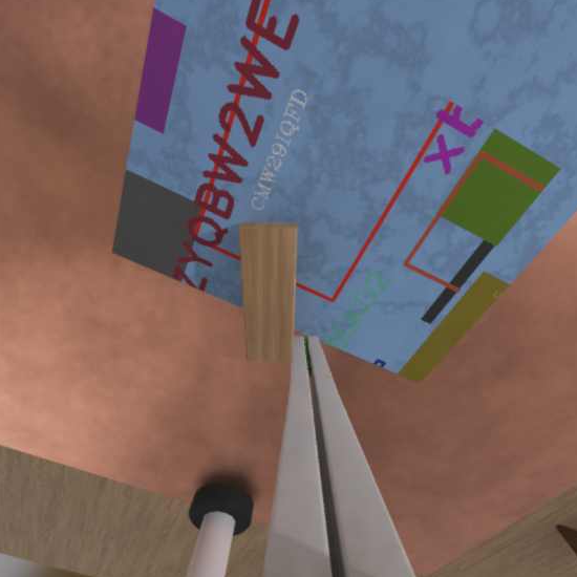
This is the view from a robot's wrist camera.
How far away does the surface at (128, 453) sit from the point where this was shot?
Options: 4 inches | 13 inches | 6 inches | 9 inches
13 inches
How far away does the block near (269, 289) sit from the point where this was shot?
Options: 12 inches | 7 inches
7 inches
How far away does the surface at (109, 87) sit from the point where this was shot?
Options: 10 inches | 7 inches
7 inches
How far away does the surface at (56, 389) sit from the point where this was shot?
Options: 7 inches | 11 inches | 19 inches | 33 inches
11 inches
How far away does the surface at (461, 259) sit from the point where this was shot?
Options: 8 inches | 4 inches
8 inches
